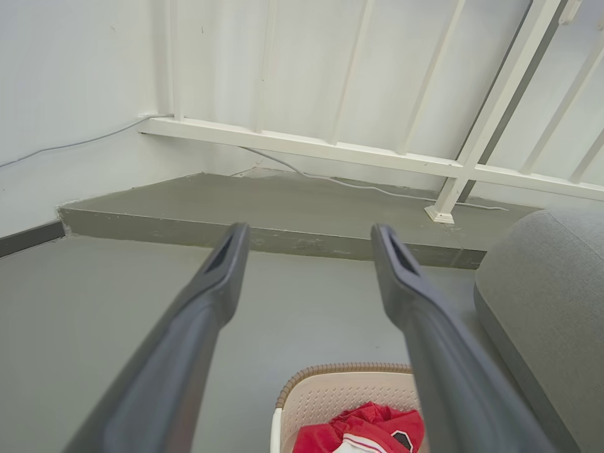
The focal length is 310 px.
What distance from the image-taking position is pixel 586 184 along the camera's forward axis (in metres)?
0.92

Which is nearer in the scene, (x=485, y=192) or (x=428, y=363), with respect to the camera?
(x=428, y=363)

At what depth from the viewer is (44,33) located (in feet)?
1.57

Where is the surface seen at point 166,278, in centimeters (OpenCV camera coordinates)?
(-29.0, 11.1, 65.7)

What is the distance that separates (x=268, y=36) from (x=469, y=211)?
820 mm

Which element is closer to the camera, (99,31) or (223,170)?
(99,31)

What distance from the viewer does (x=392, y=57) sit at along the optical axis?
0.86 m

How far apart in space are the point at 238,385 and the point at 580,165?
1.09 metres

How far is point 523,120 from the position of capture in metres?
0.95

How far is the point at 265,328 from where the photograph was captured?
0.61 metres

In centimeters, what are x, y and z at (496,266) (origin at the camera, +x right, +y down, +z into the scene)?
(39.0, 8.0, 61.8)

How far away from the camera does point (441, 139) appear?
1.03 meters

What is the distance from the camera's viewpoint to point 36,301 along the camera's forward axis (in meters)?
0.56

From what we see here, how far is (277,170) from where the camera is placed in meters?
1.00

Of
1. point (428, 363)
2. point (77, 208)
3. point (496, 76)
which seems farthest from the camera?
point (496, 76)

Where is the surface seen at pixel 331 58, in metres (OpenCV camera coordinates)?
(0.084, -0.481, 0.861)

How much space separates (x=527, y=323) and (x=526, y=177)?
515mm

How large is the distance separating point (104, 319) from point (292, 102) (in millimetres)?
741

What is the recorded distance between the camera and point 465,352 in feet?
0.22

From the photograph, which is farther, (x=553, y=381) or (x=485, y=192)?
(x=485, y=192)

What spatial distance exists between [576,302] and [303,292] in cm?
47.9

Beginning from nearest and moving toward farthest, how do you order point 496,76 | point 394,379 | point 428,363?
1. point 428,363
2. point 394,379
3. point 496,76

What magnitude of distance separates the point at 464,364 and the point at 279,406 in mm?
355
